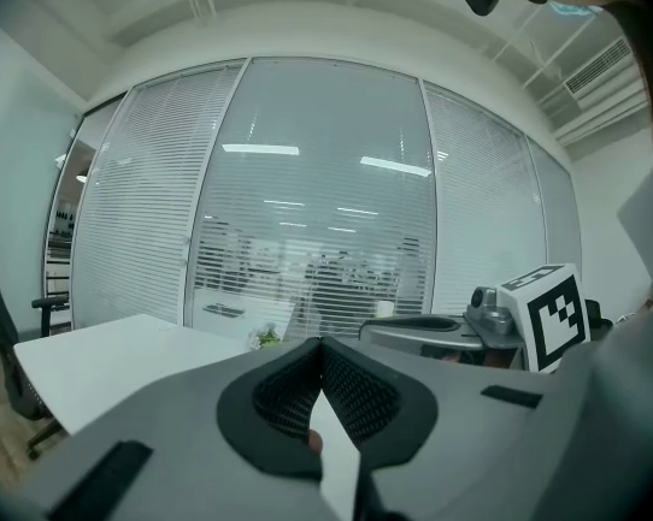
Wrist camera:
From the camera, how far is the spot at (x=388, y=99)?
approximately 77.9 cm
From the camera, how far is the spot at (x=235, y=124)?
approximately 69.2 cm
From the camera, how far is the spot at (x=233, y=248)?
approximately 68.1 cm
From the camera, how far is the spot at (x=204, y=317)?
approximately 65.9 cm
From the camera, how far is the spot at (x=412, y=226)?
approximately 75.3 cm
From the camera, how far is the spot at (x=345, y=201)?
approximately 72.9 cm
